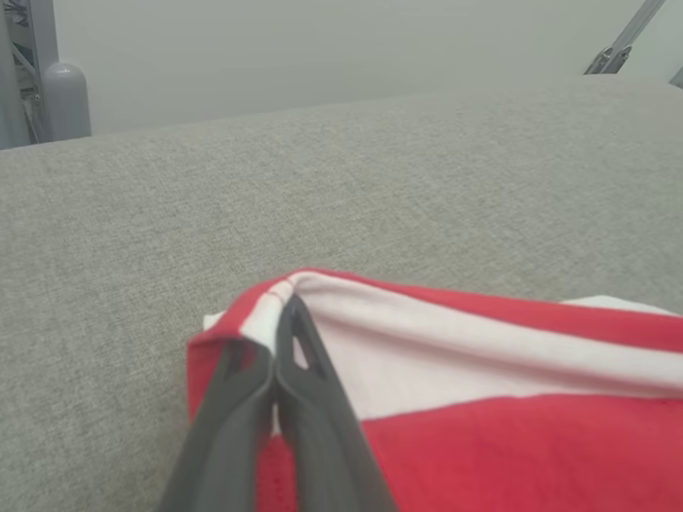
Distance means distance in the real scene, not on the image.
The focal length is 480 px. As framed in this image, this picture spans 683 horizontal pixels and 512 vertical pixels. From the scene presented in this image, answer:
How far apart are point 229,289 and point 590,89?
1.282 feet

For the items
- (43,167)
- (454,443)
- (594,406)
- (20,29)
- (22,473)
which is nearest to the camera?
(22,473)

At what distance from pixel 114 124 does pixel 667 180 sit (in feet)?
1.593

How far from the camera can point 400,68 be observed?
66.7 cm

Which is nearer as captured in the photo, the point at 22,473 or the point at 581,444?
the point at 22,473

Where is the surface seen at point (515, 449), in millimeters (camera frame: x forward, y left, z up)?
(140, -47, -53)

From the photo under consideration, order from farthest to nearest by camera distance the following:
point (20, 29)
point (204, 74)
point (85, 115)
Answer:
point (204, 74) > point (85, 115) > point (20, 29)

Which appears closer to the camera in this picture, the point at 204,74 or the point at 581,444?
the point at 581,444

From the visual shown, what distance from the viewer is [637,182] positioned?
30.5 centimetres

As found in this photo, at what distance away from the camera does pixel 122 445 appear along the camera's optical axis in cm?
11.6

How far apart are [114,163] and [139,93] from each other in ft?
1.104

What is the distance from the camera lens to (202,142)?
0.225 meters

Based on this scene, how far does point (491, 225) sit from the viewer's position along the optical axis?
22.6cm

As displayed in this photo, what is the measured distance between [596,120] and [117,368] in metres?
0.364

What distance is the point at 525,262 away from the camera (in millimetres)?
214

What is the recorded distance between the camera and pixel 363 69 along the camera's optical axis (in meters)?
0.632

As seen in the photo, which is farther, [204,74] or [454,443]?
[204,74]

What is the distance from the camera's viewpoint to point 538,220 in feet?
0.791

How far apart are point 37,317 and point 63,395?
28 millimetres

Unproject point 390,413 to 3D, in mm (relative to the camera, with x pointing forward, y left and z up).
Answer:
(138, -13, -43)

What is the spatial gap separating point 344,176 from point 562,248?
10.3cm

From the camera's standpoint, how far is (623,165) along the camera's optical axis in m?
0.318

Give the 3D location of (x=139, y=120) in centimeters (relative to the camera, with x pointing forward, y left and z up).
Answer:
(50.5, 22.1, 15.0)
